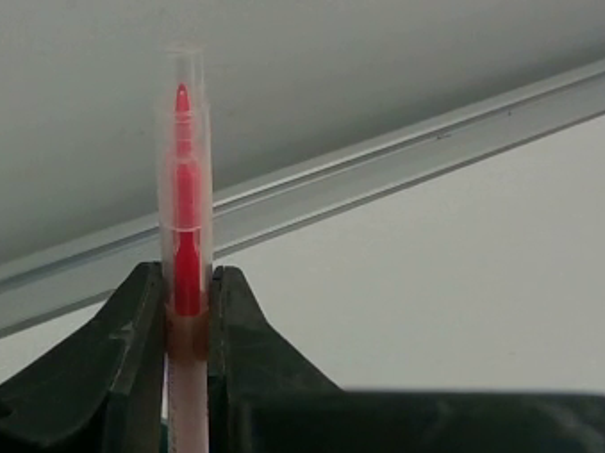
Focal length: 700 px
The camera is separated from point (232, 386) by 83 millimetres.
Looking through the camera, point (397, 111) is about 444 millimetres away.
Of the pair point (488, 204) and point (589, 61), the one farther out is point (589, 61).
The range from the camera to point (229, 357) is 93 millimetres.
The estimated distance from point (488, 204) to point (427, 211) is 31 millimetres.
The camera is separated from point (143, 113) by 353 millimetres.
Point (427, 211) appears at a camera distance of 359 millimetres.
